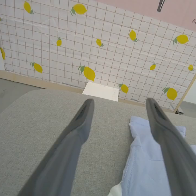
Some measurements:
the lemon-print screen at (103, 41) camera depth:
28.3 inches
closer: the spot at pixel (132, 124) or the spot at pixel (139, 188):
The spot at pixel (139, 188)
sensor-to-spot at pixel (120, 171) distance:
8.7 inches
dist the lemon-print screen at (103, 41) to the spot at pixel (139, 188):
27.0 inches
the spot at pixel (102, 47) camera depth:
29.0 inches
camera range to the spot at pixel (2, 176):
8.1 inches
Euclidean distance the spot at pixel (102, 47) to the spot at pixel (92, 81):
8.8 inches
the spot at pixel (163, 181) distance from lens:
8.4 inches
